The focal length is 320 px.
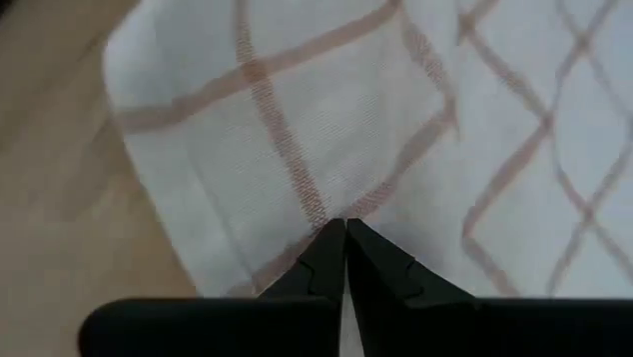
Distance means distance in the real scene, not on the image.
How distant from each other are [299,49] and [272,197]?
5.0 centimetres

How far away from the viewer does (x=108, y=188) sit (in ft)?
0.299

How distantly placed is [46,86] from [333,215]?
0.091 m

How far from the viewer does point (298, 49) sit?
0.357 feet

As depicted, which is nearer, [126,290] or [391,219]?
[126,290]

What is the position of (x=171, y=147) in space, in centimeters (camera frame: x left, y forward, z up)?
(4.4, 9.8, 0.9)

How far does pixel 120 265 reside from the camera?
0.297 feet

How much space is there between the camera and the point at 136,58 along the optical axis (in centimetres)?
9.4

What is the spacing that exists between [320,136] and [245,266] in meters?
0.048

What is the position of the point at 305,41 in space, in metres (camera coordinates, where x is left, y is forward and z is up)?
(0.004, 0.109, 0.046)

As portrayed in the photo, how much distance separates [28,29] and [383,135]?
10.9cm

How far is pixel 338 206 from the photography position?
0.108 m

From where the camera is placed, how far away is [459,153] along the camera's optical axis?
0.401 feet

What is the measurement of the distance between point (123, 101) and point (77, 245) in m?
0.042

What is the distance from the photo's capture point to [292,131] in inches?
4.22

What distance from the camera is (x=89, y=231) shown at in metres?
0.089

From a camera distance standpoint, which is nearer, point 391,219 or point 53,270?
point 53,270

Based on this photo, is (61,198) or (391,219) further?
(391,219)

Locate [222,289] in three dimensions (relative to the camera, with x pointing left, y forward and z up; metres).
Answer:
(0.029, 0.098, -0.034)

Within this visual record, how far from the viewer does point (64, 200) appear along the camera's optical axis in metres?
0.087

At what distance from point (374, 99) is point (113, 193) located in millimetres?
88
